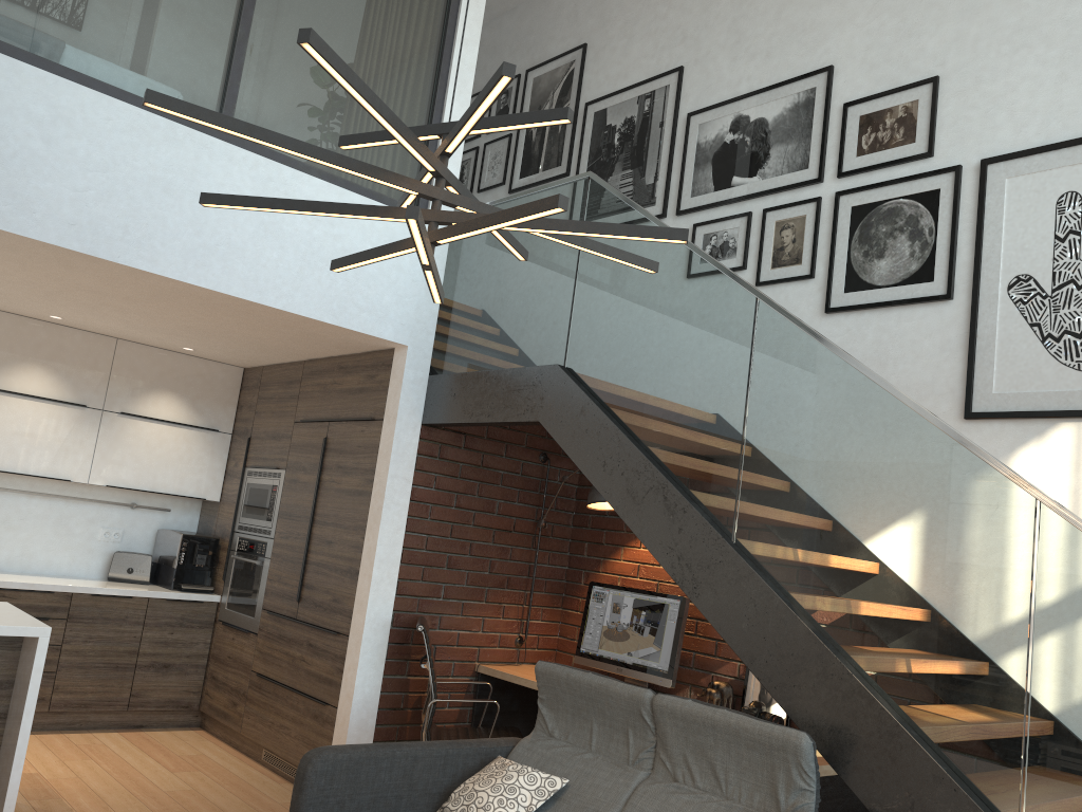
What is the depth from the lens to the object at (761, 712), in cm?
432.4
